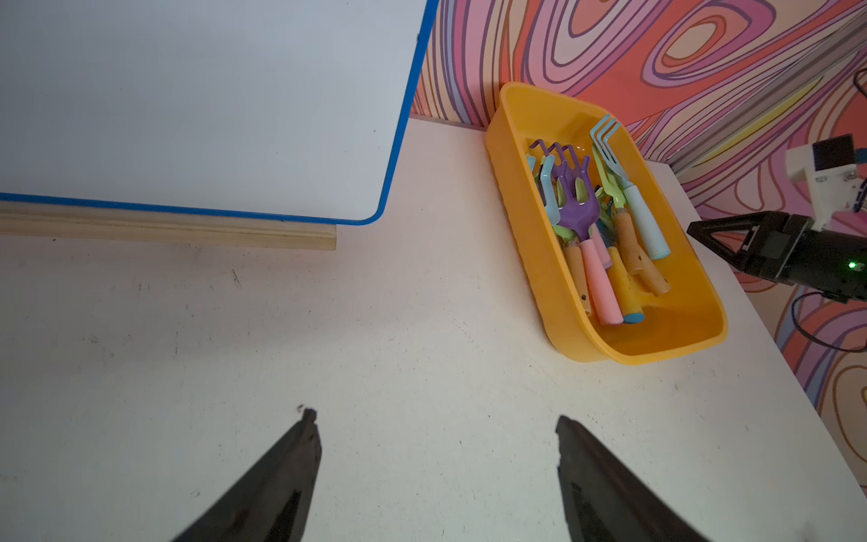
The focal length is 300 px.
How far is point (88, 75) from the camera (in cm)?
14.2
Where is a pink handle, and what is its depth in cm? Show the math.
Pixel: (600, 288)
Endpoints: (582, 241), (613, 324)
Size in pixels = √((613 - 582)² + (324 - 241)²) = 89 px
Physical size ≈ 10.4 cm
Depth = focal length × physical size / size in pixels = 300 × 10.4 / 89 = 35.1 cm
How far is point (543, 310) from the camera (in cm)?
33.2
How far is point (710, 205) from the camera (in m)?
0.64
